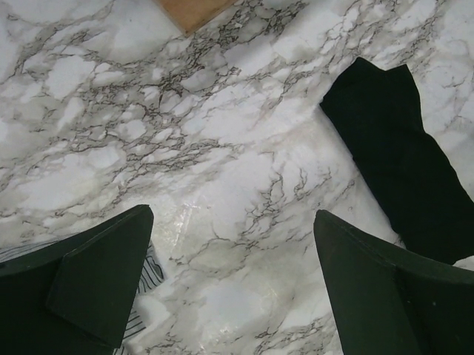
which way from the black cloth located at (x=371, y=103) is the gripper in the image, left or right?
(A) left
(B) right

A

Along the image's horizontal axis, which side of the wooden board located at (x=189, y=14) do the jaws fall on?
(A) right
(B) left

A

Down or up in the picture: which way must the black cloth located at (x=371, y=103) go to end up at the wooden board located at (x=189, y=14)?
(A) down
(B) up

B

